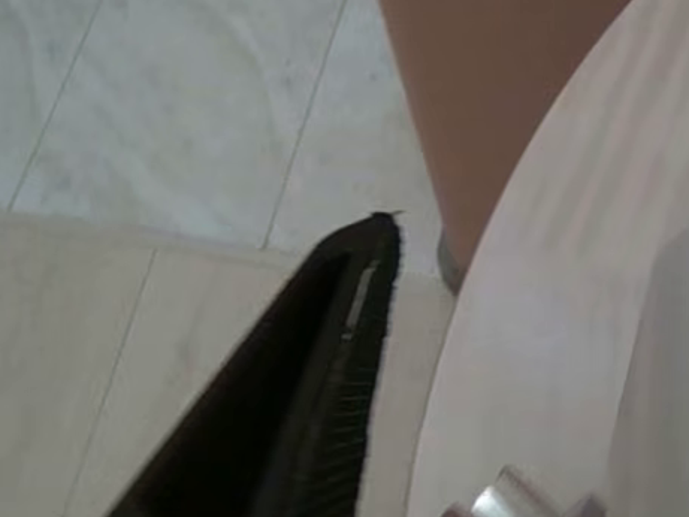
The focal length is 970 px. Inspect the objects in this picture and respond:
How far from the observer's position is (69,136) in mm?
1306

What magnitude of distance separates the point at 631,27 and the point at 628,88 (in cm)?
2.3

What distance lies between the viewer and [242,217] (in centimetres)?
120.7

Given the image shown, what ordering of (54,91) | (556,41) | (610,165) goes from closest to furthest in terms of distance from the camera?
(610,165), (556,41), (54,91)

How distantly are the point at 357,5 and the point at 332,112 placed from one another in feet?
0.538

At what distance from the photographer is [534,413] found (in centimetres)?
24.5

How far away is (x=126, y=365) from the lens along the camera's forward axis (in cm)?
116.0

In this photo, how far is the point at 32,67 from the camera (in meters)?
1.364

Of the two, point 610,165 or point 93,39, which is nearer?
point 610,165

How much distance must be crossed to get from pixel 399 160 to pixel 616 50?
36.02 inches

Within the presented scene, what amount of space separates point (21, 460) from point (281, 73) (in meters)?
0.543

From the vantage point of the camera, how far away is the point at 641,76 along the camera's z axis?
0.279m

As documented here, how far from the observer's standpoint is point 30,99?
52.88 inches

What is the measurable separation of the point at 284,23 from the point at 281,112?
0.446 ft

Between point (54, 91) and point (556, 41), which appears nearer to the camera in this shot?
point (556, 41)

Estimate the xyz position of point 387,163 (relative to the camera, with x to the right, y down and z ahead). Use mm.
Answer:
(58, -115, 1200)

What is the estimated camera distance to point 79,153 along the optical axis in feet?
4.243

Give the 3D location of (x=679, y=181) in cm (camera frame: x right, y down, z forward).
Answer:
(9.4, -2.2, 26.3)

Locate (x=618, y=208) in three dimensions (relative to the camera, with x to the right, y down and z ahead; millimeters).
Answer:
(76, -14, 264)

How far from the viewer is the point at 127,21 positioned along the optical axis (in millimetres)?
1366

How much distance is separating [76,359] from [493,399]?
0.986m

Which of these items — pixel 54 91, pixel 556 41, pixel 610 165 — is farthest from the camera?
pixel 54 91

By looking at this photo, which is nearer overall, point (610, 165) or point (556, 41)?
point (610, 165)
